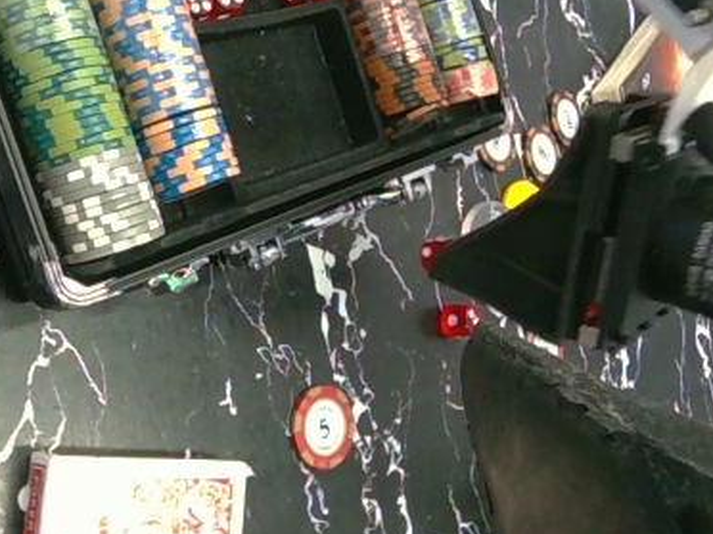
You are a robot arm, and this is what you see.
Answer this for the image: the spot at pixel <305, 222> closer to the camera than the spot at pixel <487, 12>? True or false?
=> True.
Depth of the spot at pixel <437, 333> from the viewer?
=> About 0.479 metres.
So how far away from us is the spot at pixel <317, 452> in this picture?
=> About 0.402 metres.
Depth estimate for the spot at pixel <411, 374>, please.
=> About 0.460 metres.
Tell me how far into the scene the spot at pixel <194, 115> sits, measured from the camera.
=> About 0.308 metres.
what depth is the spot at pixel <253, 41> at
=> About 0.386 metres.
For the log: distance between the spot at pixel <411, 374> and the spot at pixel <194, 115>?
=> About 0.210 metres.
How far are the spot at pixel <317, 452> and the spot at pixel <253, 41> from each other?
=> About 0.198 metres.
